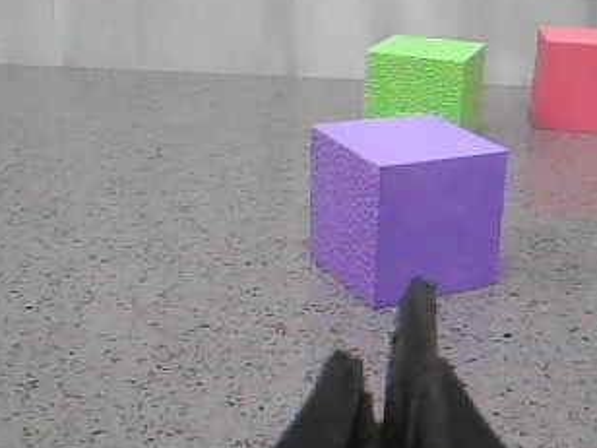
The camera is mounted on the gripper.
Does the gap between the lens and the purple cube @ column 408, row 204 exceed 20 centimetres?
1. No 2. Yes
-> 2. Yes
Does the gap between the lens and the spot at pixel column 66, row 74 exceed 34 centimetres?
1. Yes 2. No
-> 1. Yes
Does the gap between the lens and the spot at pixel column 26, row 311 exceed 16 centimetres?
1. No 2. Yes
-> 2. Yes
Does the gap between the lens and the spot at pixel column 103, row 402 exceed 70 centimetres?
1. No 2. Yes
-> 1. No
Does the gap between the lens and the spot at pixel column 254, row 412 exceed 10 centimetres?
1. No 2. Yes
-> 2. Yes
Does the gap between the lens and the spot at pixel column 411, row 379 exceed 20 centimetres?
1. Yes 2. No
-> 2. No
